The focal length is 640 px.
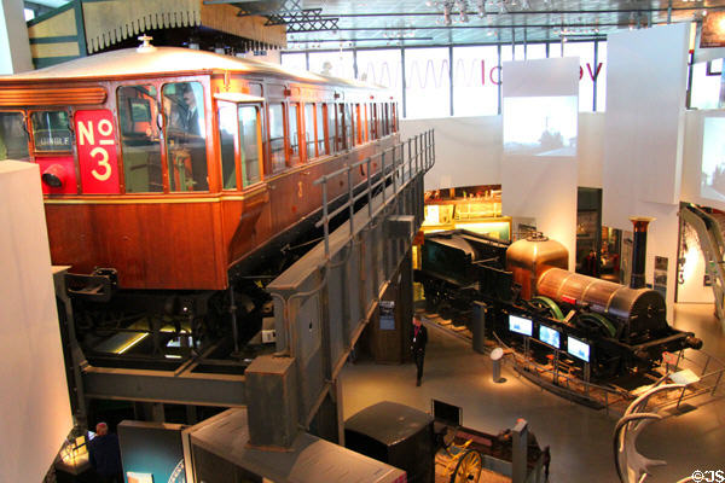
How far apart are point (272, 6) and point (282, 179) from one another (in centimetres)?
593

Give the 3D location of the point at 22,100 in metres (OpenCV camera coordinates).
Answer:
(-3.55, -1.47, 6.71)

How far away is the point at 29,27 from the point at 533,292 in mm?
12807

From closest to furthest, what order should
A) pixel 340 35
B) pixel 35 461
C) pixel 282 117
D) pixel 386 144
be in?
pixel 35 461 → pixel 282 117 → pixel 386 144 → pixel 340 35

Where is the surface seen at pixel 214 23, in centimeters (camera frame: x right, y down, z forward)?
(-259, -382, 1125)

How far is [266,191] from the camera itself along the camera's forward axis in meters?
7.32

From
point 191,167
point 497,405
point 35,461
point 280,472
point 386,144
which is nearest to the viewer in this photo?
point 35,461

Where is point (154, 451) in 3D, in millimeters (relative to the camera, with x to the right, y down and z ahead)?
(-2321, 2335, 7152)

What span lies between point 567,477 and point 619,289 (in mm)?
5037

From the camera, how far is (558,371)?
51.2ft

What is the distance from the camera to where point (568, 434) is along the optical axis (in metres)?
12.8

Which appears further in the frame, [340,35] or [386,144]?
[340,35]

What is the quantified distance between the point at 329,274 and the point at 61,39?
264 inches

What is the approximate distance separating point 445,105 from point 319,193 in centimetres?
1576

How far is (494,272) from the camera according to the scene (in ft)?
56.3

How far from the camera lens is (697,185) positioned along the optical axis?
54.7 ft

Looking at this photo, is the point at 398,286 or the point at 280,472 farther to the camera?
the point at 398,286

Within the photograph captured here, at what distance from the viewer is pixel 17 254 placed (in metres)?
4.29

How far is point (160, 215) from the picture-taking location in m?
6.66

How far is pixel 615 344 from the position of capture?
13734mm

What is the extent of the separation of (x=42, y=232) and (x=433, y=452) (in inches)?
287

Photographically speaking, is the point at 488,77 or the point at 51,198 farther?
the point at 488,77

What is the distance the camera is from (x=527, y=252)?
17.2 m
